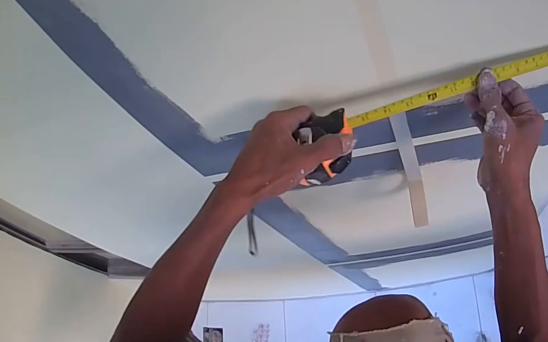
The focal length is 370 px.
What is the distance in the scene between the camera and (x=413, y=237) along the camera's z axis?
3.248ft

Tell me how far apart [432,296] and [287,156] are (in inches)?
60.70

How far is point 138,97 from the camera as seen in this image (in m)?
0.43

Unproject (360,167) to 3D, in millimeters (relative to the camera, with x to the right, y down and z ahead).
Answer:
(137, -4, 572)

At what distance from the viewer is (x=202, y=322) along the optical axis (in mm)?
2021

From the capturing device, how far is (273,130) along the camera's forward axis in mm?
365

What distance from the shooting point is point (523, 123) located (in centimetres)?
31.1

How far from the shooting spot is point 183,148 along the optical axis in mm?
533

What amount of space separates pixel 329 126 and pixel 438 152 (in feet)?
0.80

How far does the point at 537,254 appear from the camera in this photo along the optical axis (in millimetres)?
300

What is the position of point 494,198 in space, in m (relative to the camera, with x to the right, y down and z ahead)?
(0.222, 0.032, 0.325)

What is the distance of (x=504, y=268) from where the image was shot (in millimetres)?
326

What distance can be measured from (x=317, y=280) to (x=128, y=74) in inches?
66.59

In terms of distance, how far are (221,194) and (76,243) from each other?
1.19 m

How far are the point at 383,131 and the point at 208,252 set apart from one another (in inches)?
10.96

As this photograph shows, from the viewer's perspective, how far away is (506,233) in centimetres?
31.8

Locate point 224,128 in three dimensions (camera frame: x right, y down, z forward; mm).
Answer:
(-67, -56, 489)
